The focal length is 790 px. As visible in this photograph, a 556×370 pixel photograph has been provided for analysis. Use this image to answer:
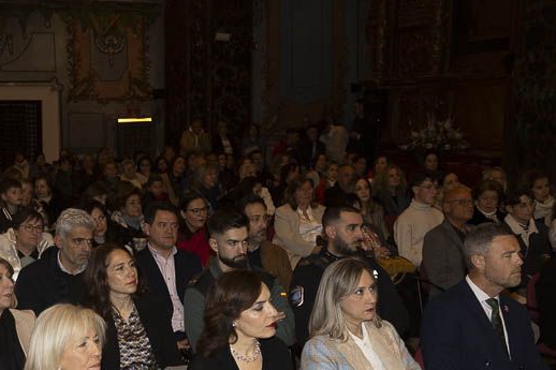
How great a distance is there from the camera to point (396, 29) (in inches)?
633

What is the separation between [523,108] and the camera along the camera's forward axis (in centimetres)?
869

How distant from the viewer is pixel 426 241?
233 inches

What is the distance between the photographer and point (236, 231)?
14.0ft

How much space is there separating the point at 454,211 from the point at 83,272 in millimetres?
3049

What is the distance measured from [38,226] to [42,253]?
18.1 inches

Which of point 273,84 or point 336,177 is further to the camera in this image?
point 273,84

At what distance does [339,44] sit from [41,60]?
621 centimetres

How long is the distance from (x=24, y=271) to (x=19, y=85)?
37.0 ft

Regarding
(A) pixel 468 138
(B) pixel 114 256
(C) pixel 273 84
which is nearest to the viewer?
(B) pixel 114 256

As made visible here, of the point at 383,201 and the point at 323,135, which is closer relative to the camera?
the point at 383,201

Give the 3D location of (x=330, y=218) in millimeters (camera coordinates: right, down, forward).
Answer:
(284, 195, 4546)

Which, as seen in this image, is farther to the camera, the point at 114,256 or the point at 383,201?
the point at 383,201

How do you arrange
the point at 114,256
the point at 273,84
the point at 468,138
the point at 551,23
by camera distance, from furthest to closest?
1. the point at 273,84
2. the point at 468,138
3. the point at 551,23
4. the point at 114,256

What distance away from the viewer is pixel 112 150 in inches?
607

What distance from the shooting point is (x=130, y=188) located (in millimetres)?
7147

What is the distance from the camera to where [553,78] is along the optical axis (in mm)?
8396

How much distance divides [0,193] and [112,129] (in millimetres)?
8784

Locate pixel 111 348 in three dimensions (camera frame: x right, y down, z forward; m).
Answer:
(-0.72, 0.71, 3.31)

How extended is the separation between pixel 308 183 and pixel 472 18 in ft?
27.9

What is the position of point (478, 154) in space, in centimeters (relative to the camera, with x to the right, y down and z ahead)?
(321, -45, 1363)

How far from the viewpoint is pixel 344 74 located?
17.2 meters

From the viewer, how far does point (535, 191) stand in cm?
734
